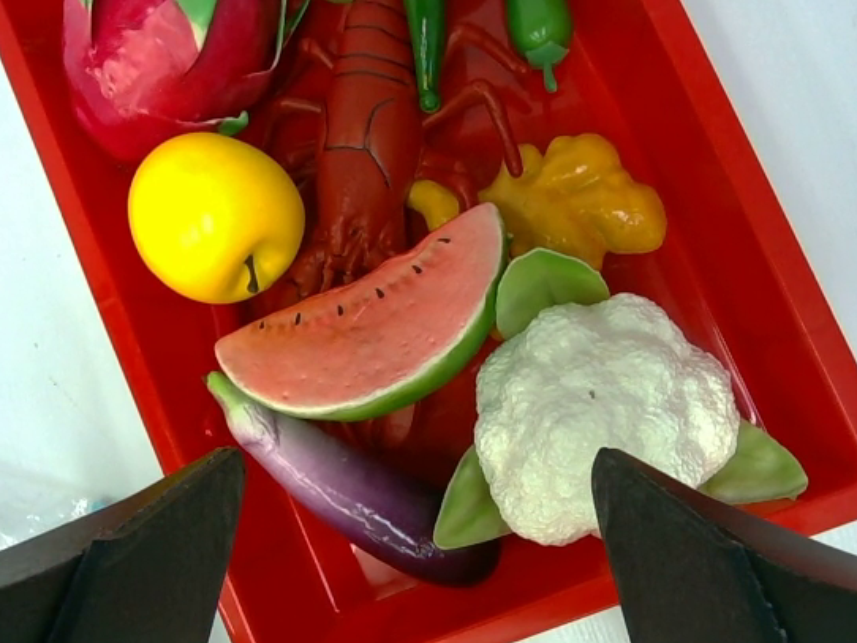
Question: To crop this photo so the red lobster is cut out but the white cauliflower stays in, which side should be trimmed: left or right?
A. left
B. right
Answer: A.

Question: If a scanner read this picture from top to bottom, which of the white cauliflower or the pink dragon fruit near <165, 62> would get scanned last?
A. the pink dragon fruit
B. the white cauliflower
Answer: B.

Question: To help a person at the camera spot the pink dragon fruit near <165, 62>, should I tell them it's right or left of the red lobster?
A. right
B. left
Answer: B.

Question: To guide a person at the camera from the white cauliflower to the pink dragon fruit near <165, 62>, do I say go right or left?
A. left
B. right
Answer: A.

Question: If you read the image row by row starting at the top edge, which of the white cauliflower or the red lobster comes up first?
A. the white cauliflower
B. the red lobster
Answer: B.

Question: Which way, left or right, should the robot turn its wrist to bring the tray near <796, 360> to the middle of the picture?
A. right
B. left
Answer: A.

